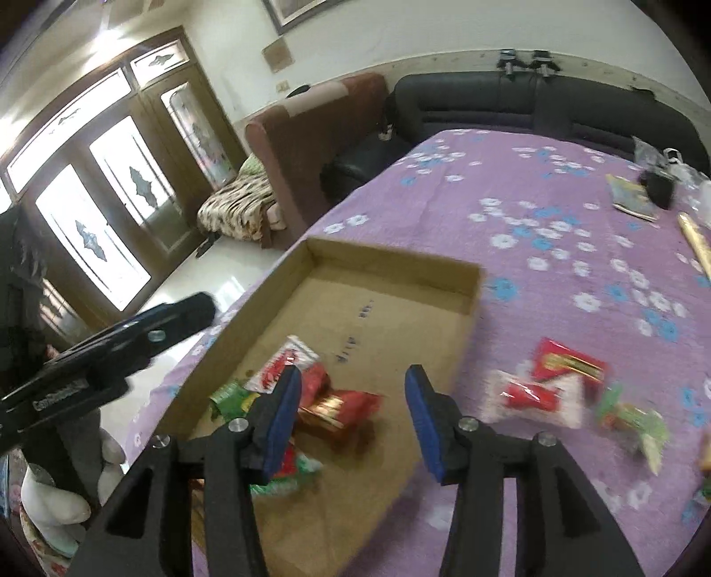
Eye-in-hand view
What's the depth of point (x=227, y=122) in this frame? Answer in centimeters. That's 234.5 cm.
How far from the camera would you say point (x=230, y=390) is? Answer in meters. Around 0.195 m.
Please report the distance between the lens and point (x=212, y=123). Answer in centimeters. I'd say 221.1 cm.
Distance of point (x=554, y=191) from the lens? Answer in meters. Close to 0.283 m.
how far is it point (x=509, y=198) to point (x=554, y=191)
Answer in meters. They're about 0.078 m apart.
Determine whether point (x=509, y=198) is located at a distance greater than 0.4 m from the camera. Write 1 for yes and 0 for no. 0
